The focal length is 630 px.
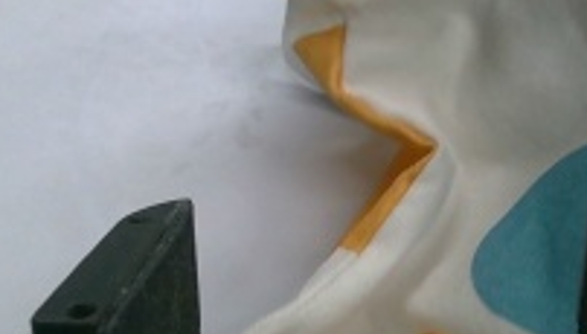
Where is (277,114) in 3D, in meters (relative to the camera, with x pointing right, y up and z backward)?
(-0.007, 0.026, -0.317)

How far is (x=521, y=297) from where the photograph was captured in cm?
17.3

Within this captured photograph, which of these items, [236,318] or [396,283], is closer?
[396,283]

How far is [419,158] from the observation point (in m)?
0.201

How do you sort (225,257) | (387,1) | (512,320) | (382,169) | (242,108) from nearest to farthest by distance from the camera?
(512,320) < (387,1) < (225,257) < (382,169) < (242,108)

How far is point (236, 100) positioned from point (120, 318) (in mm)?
259

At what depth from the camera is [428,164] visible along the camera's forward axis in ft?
0.627

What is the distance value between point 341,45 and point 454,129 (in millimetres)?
56

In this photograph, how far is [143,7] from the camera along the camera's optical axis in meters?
0.391

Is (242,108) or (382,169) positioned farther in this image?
(242,108)

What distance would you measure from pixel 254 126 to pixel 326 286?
0.141 m

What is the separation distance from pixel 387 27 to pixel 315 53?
3.2 centimetres

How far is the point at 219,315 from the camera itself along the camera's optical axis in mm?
221

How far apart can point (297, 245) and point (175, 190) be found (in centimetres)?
5.9

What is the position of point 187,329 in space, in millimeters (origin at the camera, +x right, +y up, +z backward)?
(-16, -25, -97)

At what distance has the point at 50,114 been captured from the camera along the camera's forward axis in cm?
30.3

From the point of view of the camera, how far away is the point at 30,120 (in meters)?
0.299

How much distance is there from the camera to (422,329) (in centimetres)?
18.7

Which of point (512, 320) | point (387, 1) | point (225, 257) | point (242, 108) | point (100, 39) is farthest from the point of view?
point (100, 39)

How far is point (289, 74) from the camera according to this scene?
1.135 ft

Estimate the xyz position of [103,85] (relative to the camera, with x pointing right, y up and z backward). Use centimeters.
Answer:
(-9.5, 4.0, -32.4)

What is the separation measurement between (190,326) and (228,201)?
0.556 ft

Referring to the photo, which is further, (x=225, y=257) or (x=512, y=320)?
(x=225, y=257)
